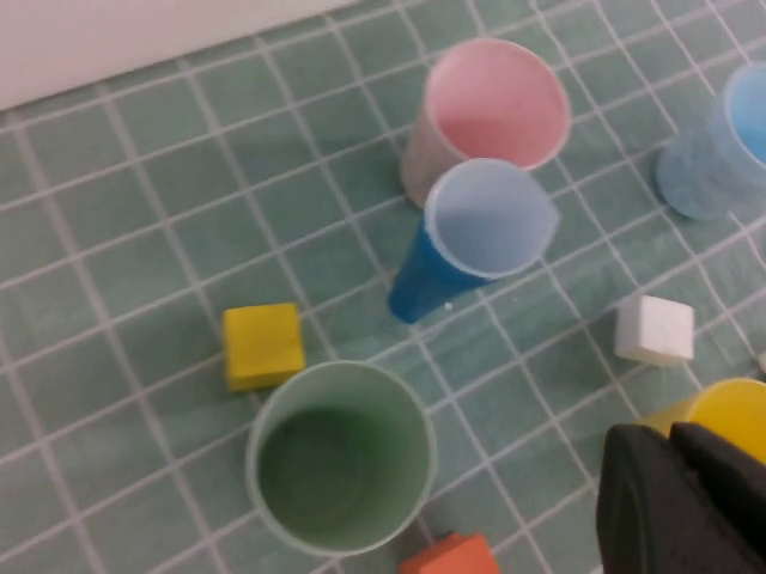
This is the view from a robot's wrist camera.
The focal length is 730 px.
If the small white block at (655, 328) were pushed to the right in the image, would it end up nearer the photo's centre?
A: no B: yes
A
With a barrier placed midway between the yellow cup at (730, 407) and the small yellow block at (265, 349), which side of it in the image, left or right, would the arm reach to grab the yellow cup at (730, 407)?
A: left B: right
B
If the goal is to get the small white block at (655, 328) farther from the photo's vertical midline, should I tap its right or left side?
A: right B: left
B
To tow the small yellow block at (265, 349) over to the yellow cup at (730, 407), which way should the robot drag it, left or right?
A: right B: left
A
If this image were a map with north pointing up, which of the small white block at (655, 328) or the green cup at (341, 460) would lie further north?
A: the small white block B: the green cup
A
